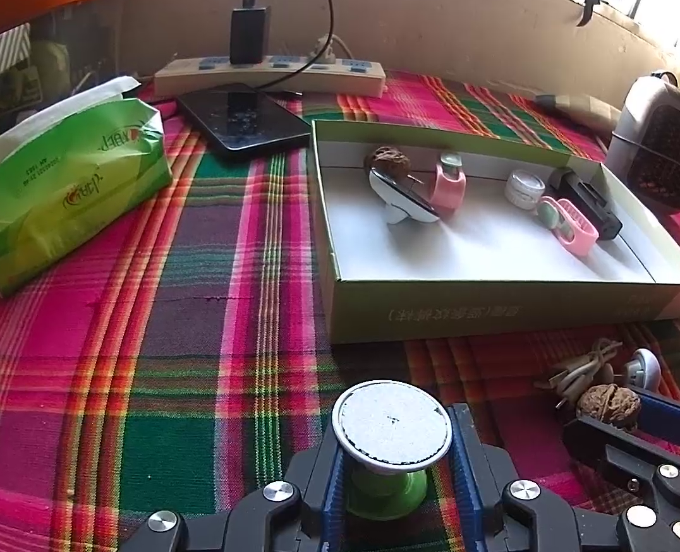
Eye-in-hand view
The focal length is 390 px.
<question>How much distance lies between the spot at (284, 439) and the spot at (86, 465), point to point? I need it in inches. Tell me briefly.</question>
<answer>Straight line: 3.1 in.</answer>
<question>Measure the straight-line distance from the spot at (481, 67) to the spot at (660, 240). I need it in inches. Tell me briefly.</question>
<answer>17.2 in or so.</answer>
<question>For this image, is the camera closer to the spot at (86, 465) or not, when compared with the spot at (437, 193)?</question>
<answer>Yes</answer>
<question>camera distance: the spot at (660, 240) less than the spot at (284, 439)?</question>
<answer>No</answer>
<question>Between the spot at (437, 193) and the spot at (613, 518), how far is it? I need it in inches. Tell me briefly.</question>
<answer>It comes to 7.8 in.</answer>
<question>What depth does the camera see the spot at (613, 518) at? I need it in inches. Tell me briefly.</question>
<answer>That's 2.2 in.</answer>
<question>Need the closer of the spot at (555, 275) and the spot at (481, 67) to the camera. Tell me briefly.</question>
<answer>Closer: the spot at (555, 275)</answer>
